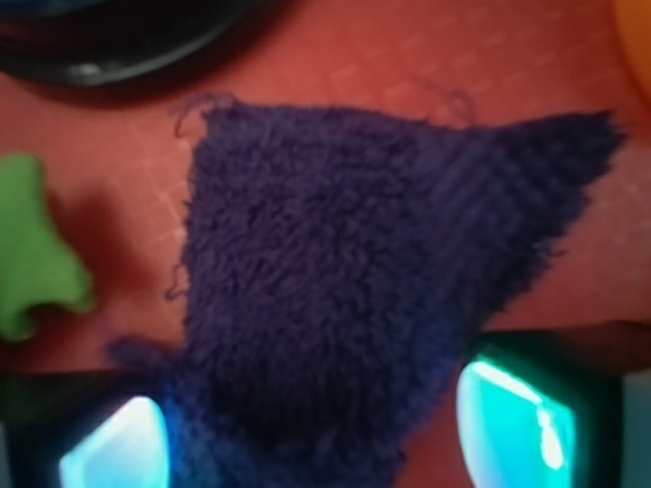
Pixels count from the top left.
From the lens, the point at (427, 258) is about 6.3 cm away.
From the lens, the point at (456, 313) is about 6.4 cm away.
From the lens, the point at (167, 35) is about 7.3 cm away.
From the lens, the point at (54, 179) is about 8.3 cm away.
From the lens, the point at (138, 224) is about 8.2 cm away.
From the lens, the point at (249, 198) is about 6.5 cm away.
